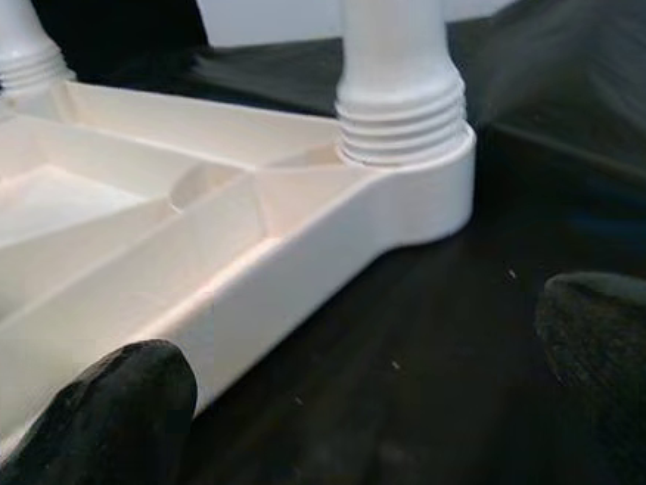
1. How far back from the lens is the point at (x=102, y=397)?
74 mm
2. What's the range from the camera to the point at (x=366, y=62)?
215 mm
3. Checking: how far is the point at (x=426, y=428) from my camera right now?
171 mm
4. What's the z-distance of the point at (x=441, y=80) from the camera?
219 mm
5. what is distance between the point at (x=102, y=397) and the point at (x=457, y=484)
110 mm
6. What's the camera depth reading for the point at (x=275, y=425)?
178 mm
